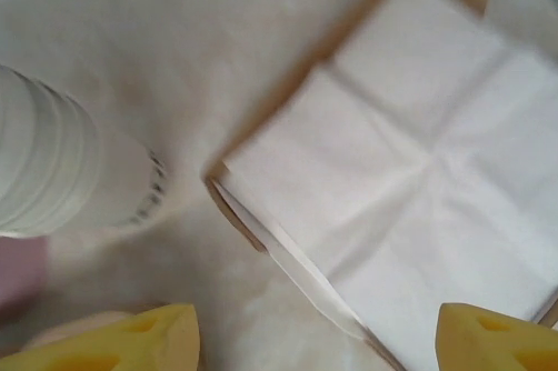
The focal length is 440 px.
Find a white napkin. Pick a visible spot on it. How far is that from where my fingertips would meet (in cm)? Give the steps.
Where the fingertips would meet: pixel (317, 325), depth ≈ 9.3 cm
White napkin: pixel (437, 169), depth ≈ 27.2 cm
Forward = object depth - fingertip depth = 27.2 - 9.3 = 17.9 cm
Right of the fingertips ≈ 7.6 cm
Down from the fingertips ≈ -3.0 cm
Distance = √(forward² + right² + down²) = √(17.9² + 7.6² + (-3.0)²) = 19.7 cm
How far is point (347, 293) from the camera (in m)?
0.269
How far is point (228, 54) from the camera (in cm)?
36.3
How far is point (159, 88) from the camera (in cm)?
36.7
